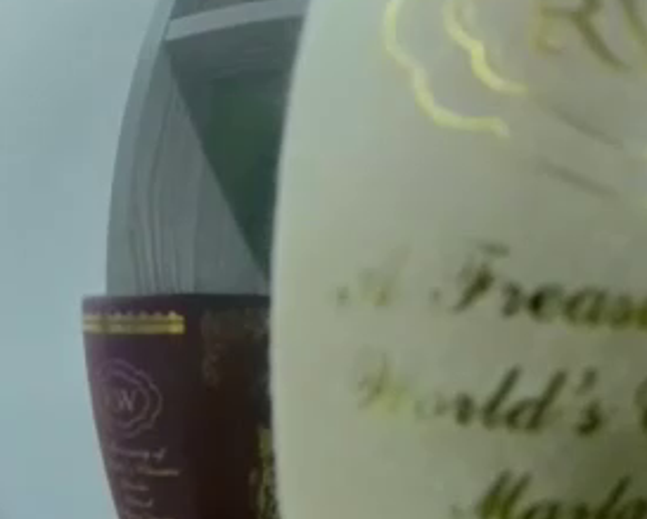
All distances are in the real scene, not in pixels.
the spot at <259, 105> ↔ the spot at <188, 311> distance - 14.0 centimetres
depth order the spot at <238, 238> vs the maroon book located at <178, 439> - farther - the spot at <238, 238>
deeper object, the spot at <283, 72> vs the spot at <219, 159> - the spot at <219, 159>
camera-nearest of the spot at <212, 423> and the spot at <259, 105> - the spot at <212, 423>
